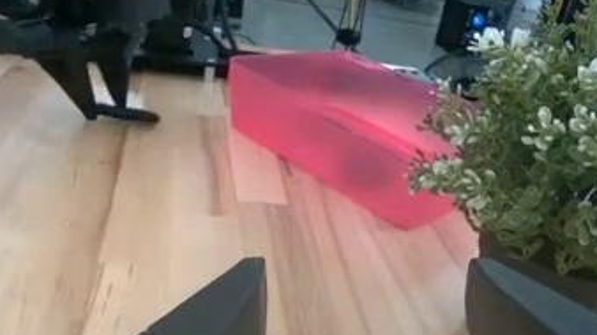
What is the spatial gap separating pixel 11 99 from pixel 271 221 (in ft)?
0.983

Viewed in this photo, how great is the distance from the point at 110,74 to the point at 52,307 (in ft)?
0.927

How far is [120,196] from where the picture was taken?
1.424 ft

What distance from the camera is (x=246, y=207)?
0.453 m

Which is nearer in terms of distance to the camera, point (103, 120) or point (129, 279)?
point (129, 279)

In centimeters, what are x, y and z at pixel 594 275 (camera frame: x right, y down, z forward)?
(14.3, 5.3, 27.0)

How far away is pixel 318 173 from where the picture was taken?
519 mm

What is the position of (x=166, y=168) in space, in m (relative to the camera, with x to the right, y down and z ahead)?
(-0.111, 0.001, 0.489)

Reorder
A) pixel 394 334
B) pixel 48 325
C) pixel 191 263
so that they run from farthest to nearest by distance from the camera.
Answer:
pixel 191 263 → pixel 394 334 → pixel 48 325

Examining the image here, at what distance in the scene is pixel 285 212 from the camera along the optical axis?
45.6 centimetres

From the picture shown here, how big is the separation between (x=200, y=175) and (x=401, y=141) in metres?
0.260

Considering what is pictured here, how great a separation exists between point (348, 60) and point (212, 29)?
18.7cm

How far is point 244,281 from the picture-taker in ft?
0.300

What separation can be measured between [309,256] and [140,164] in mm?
175

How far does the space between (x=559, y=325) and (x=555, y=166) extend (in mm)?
187

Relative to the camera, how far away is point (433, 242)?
452 millimetres

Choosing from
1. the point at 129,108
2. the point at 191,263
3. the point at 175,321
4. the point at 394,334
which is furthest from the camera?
the point at 129,108

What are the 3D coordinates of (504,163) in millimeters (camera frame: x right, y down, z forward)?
(96, -2, 265)

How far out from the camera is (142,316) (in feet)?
1.059

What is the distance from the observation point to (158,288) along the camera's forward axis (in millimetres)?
347

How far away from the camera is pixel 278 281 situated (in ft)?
1.227

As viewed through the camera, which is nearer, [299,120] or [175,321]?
[175,321]

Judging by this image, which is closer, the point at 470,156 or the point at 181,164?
the point at 470,156
